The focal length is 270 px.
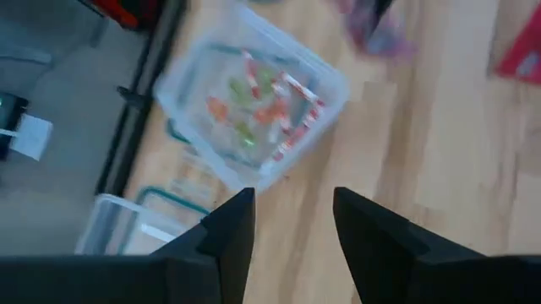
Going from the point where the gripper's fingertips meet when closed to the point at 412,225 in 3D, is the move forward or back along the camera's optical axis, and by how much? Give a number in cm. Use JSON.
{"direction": "back", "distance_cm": 3.7}

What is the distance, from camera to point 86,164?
1576mm

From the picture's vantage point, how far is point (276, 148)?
0.398 metres

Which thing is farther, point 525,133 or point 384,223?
point 525,133

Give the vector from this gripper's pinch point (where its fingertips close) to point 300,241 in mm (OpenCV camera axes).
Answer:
(27, 97, 252)

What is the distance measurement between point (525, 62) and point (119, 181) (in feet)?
2.021

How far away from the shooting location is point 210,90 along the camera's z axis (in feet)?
1.554

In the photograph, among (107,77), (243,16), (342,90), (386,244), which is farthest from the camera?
(107,77)

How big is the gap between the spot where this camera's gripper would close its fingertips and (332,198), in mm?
263

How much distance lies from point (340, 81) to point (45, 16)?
108.30 inches

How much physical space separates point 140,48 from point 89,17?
65.6cm

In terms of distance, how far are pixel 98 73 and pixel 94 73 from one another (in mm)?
42

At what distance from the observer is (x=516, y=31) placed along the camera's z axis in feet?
1.082

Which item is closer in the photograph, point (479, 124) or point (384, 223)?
point (384, 223)

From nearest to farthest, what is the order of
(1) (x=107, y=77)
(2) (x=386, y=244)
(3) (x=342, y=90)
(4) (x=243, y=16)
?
1. (2) (x=386, y=244)
2. (3) (x=342, y=90)
3. (4) (x=243, y=16)
4. (1) (x=107, y=77)

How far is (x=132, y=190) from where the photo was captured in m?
0.488

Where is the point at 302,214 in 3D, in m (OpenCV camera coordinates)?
(0.040, 0.082, 0.370)

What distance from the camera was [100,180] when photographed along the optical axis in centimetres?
150.7

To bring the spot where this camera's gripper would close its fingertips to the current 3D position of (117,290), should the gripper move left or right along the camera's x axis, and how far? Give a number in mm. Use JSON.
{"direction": "left", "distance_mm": 30}

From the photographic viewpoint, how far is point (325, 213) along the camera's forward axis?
359 mm

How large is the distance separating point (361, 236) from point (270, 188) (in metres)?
0.316

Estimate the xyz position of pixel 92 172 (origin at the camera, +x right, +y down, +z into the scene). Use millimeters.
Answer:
(-1024, 109, 1542)

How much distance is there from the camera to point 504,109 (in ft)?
1.033

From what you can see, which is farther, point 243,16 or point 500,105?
point 243,16

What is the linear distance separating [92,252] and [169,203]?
128mm

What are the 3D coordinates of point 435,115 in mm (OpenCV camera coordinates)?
(204, -48, 340)

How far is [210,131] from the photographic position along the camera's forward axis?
17.84 inches
